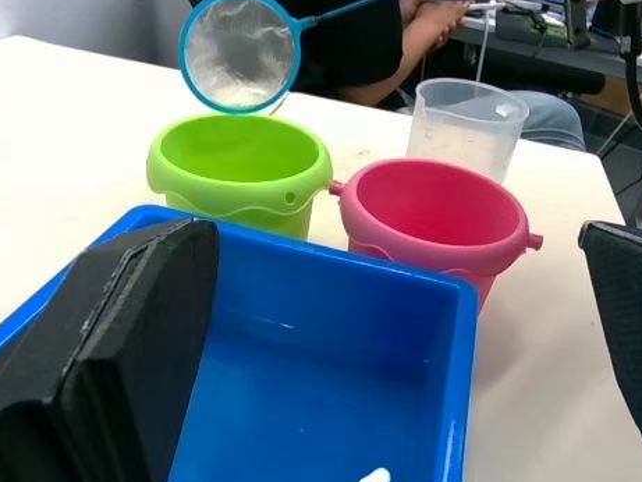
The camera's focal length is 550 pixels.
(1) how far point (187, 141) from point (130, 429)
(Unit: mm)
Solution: 276 mm
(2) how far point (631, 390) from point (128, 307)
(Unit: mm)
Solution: 71 mm
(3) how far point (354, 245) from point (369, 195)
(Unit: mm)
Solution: 43 mm
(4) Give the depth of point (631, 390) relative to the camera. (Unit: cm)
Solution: 7.7 cm
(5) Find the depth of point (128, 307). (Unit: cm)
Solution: 6.3 cm
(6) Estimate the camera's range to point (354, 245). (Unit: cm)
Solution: 29.1 cm
